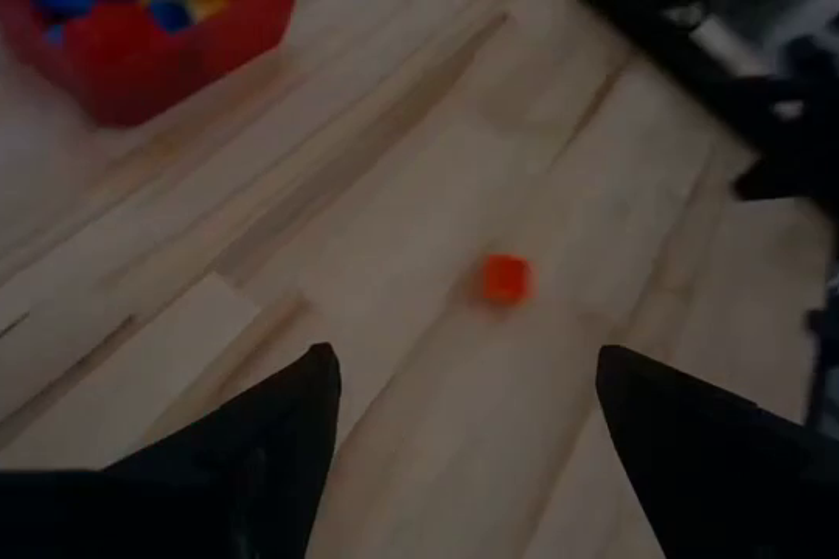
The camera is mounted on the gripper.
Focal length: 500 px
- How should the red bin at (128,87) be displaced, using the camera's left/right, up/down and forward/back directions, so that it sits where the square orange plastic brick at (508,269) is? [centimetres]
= right: 24.6 / down: 10.9 / forward: 8.7
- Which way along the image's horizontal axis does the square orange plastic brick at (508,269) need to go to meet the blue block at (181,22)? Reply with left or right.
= left
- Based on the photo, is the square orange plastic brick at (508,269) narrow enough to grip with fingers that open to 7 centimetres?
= Yes
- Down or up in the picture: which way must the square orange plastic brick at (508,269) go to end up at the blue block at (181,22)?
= up
